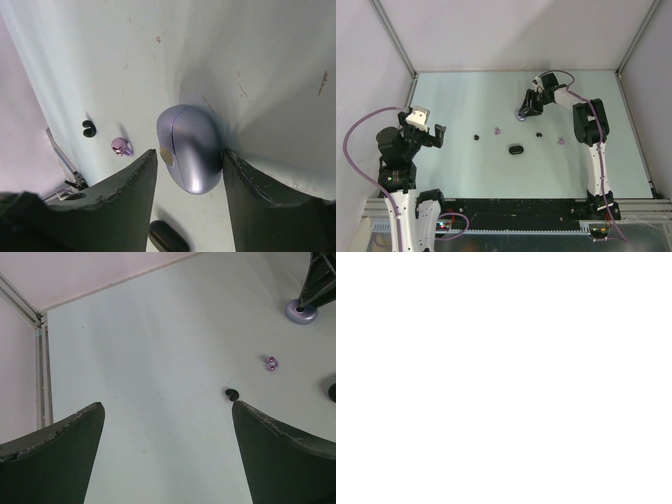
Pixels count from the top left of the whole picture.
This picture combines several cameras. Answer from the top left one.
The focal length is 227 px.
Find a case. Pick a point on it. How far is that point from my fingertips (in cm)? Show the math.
Where the fingertips would meet: pixel (190, 152), depth ≈ 14.9 cm
Case: pixel (189, 149), depth ≈ 13.6 cm
Forward = object depth - fingertip depth = 13.6 - 14.9 = -1.3 cm
Right of the fingertips ≈ 0.0 cm
Down from the fingertips ≈ -0.3 cm
Straight-line distance = √(forward² + right² + down²) = √((-1.3)² + 0.0² + (-0.3)²) = 1.3 cm
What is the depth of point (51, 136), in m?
0.724
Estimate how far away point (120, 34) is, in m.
0.181
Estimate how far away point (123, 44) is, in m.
0.184
